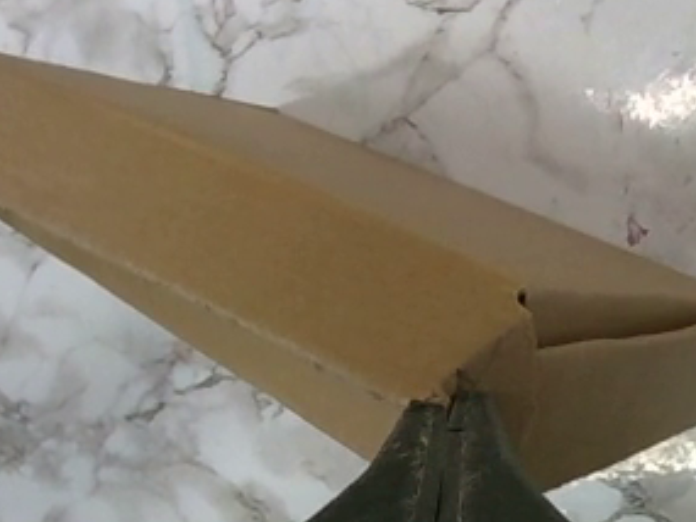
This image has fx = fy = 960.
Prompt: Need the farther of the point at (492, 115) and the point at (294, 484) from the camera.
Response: The point at (294, 484).

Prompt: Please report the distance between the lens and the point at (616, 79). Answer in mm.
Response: 273 mm.

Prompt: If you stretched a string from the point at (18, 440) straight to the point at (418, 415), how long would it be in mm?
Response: 438 mm.

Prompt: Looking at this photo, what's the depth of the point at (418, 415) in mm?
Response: 132 mm.

